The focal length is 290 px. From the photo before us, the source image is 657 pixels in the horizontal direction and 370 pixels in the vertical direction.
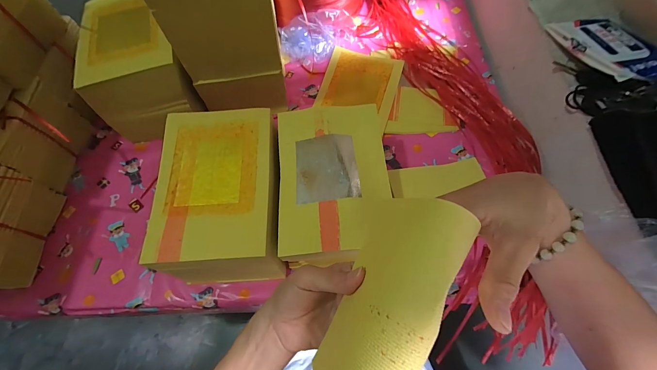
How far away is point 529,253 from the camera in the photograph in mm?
182

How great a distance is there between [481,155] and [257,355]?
48.7cm

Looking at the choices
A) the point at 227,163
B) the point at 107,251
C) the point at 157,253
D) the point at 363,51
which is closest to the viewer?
the point at 157,253

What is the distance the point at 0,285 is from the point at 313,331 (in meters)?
0.504

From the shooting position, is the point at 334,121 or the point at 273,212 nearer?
the point at 273,212

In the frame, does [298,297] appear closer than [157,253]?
Yes

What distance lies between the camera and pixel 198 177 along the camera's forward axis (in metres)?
0.406

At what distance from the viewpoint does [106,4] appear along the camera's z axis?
20.47 inches

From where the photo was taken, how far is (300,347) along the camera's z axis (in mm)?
257

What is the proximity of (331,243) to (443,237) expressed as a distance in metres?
0.182

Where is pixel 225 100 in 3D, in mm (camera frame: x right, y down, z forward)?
(-197, -162, 548)

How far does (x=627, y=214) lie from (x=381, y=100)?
0.418 m

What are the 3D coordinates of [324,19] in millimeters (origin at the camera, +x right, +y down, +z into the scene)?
(-9, -370, 640)

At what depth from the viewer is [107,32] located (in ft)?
1.627

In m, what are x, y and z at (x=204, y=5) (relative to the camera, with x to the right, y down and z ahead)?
(-0.172, -0.247, 0.395)

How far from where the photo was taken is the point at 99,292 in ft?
1.505

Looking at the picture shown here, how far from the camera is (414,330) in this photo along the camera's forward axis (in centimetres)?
16.7

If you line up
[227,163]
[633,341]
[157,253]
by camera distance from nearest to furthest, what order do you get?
1. [633,341]
2. [157,253]
3. [227,163]

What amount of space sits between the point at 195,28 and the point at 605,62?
0.572 m

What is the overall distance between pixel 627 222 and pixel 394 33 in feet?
1.835

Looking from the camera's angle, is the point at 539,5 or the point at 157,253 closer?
the point at 157,253

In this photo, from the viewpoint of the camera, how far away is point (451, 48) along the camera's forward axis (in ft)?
2.147

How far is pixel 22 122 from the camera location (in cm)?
45.7
